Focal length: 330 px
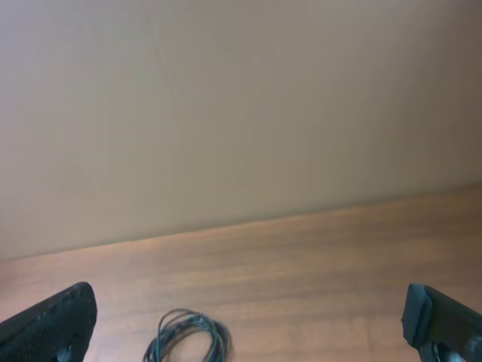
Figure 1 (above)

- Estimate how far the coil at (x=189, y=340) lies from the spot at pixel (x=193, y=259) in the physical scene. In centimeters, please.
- The straight-line distance between the spot at pixel (x=193, y=259) and the coil at (x=189, y=340) is 19.8 cm.
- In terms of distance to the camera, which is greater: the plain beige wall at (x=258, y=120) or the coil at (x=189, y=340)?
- Of the plain beige wall at (x=258, y=120) and the coil at (x=189, y=340), the camera is farther from the plain beige wall.
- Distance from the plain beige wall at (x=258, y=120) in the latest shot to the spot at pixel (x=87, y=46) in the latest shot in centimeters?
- Straight-line distance, the spot at pixel (x=87, y=46) in the latest shot to the plain beige wall at (x=258, y=120) in the latest shot: 35.2 cm.
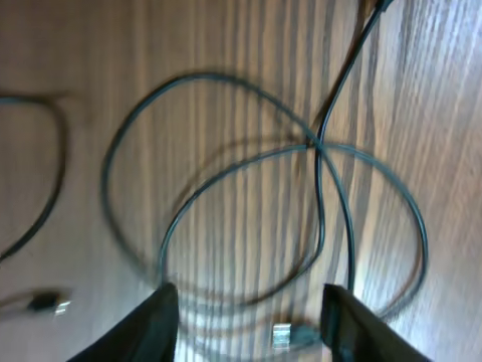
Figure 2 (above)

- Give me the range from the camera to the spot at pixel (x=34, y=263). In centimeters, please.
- The estimated depth of the spot at pixel (x=34, y=263) from the camera is 21.6 cm.
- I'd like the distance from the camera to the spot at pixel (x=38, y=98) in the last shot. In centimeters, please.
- From where the picture was taken, the spot at pixel (x=38, y=98) in the last shot is about 18.8 cm away.
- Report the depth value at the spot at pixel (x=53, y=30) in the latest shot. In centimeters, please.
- The distance between the camera and the spot at pixel (x=53, y=30) in the latest shot comes out to 17.8 cm.
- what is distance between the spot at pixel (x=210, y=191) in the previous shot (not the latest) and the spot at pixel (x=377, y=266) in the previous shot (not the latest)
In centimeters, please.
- The real-world distance between the spot at pixel (x=210, y=191) in the previous shot (not the latest) and the spot at pixel (x=377, y=266) in the previous shot (not the latest) is approximately 38.7 cm.
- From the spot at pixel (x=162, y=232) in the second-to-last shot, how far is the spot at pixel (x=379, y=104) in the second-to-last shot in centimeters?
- From the spot at pixel (x=162, y=232) in the second-to-last shot to the spot at pixel (x=379, y=104) in the second-to-last shot it is 58.0 cm.
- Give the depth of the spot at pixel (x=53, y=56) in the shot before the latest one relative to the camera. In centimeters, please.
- By my estimate, the spot at pixel (x=53, y=56) in the shot before the latest one is 63.2 cm from the camera.
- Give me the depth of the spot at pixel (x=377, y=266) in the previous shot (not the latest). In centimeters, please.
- From the lens, the spot at pixel (x=377, y=266) in the previous shot (not the latest) is about 56.5 cm away.
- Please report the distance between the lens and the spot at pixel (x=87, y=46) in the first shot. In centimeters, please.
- The spot at pixel (x=87, y=46) in the first shot has a depth from the camera of 61.7 cm.
